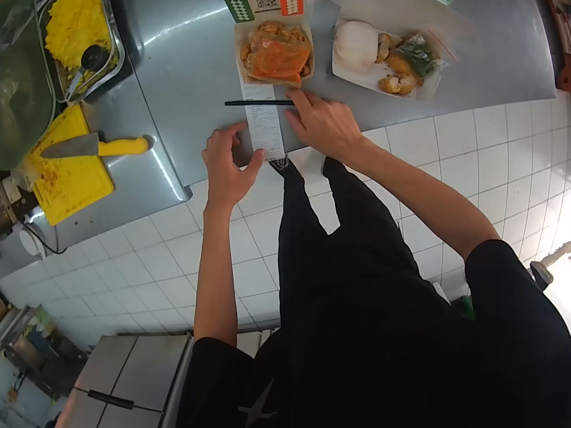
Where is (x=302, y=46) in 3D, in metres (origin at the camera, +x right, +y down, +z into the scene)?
(0.029, -0.262, 0.348)

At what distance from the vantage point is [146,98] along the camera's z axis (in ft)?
1.44

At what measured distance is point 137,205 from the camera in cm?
54.0

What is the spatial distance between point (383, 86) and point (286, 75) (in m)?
0.16

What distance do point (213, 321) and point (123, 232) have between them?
1576 millimetres

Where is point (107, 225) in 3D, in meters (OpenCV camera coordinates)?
(-0.472, 0.029, 0.583)

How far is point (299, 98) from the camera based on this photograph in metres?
0.38

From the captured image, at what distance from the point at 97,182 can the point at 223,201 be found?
359mm

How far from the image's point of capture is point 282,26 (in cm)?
35.2

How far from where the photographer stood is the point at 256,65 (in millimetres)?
367

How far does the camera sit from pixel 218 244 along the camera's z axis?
0.43 m

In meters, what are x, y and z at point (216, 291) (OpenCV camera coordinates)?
(-0.116, 0.132, 0.421)

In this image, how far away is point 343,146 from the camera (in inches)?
15.17

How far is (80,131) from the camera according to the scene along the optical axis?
1.472 feet

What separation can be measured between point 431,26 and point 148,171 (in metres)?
0.59

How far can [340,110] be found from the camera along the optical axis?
377 mm

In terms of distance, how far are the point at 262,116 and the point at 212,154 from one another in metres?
0.11
